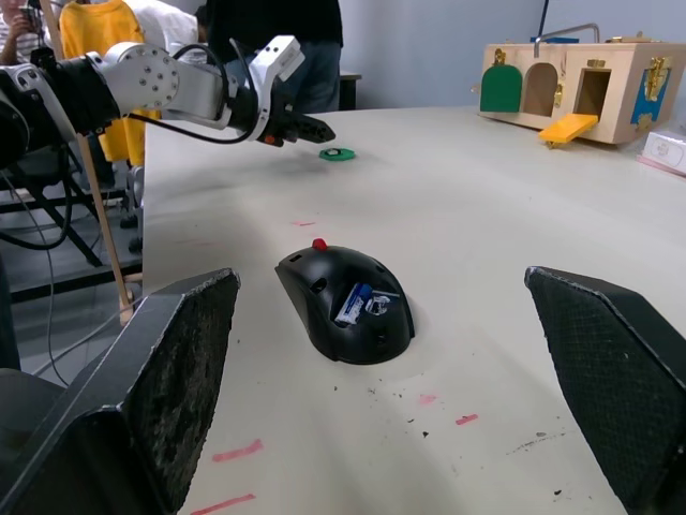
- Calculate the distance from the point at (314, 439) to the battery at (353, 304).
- around 7.3 cm
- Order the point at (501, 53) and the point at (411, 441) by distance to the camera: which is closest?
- the point at (411, 441)
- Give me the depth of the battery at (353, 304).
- around 22.8 cm
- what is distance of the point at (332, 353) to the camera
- around 22.3 cm
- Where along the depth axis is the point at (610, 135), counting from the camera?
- around 62.1 cm
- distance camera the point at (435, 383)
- around 21.1 cm
